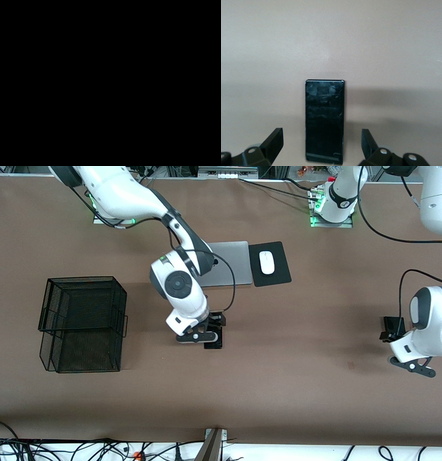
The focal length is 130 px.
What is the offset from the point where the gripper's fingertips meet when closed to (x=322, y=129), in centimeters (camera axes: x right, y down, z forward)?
(-0.7, 2.4, 8.0)

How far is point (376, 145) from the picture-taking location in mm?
116

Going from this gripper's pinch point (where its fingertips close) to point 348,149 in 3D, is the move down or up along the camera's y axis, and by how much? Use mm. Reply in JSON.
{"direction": "down", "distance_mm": 64}

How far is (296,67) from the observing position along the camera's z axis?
253mm

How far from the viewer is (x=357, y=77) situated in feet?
0.785

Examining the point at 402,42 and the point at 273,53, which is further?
the point at 273,53

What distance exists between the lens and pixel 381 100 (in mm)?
237

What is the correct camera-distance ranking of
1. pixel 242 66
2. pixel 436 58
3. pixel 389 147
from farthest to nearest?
1. pixel 242 66
2. pixel 389 147
3. pixel 436 58

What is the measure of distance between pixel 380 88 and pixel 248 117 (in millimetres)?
270

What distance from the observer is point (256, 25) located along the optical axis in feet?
0.844

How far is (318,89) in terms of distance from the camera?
24.1 cm

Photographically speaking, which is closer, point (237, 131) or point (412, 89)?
point (412, 89)

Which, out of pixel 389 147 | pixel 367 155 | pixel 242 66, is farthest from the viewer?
pixel 242 66

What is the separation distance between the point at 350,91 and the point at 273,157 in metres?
0.157

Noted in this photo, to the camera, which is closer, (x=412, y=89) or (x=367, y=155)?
(x=367, y=155)

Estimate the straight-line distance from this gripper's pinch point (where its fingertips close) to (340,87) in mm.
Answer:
92

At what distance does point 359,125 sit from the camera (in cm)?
24.6

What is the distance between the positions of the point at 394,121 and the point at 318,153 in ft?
0.502

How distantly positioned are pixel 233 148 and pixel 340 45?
311 millimetres

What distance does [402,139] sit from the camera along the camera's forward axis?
9.36 inches

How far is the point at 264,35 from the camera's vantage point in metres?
0.257

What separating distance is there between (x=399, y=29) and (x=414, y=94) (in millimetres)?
114

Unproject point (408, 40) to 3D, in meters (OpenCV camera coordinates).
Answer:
(0.128, -0.072, 0.224)

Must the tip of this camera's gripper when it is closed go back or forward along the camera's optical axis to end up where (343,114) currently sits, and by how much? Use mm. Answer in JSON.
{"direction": "forward", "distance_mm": 76}

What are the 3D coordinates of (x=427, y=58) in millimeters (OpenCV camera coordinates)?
(160, -41, 222)

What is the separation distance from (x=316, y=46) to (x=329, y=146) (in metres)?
0.185

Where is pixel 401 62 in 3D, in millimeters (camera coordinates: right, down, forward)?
(118, -37, 228)
